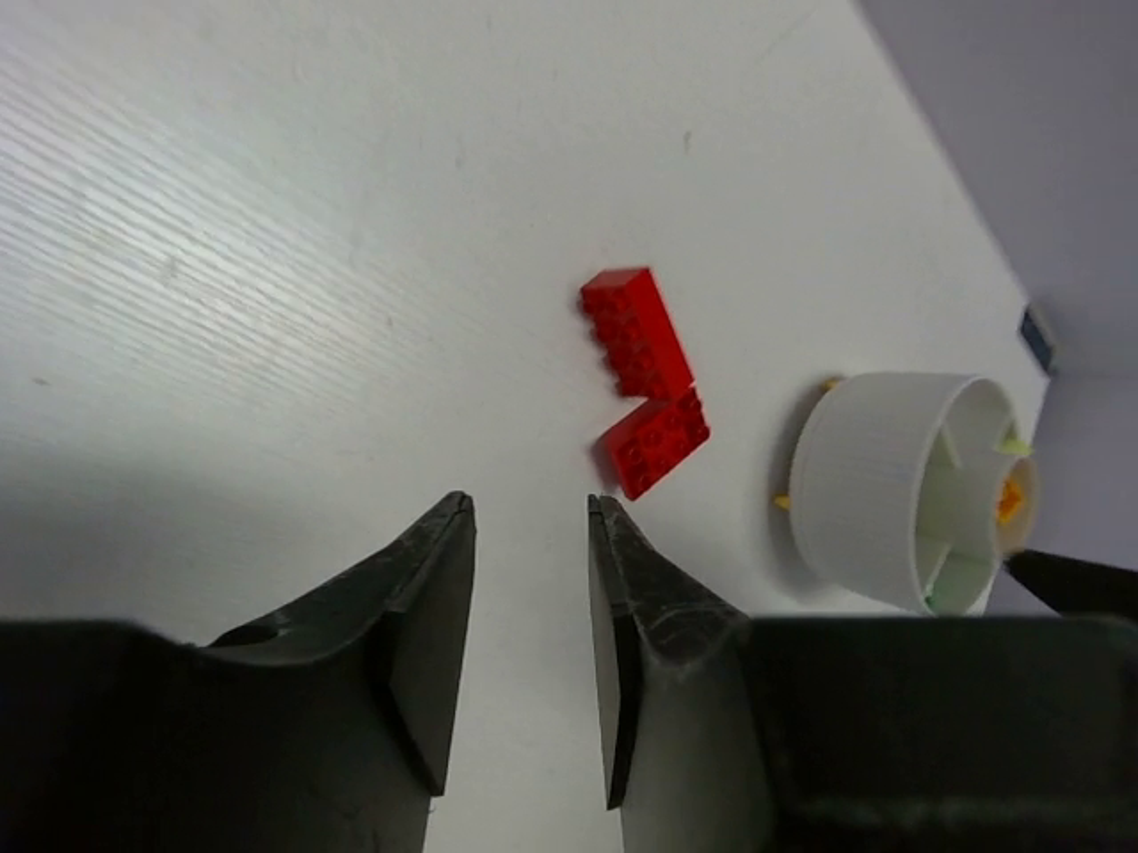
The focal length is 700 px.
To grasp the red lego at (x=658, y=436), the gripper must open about 3.6 cm.
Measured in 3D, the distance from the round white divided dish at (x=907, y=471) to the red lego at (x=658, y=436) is 14.1 cm.
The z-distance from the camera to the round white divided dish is 37.3 cm.
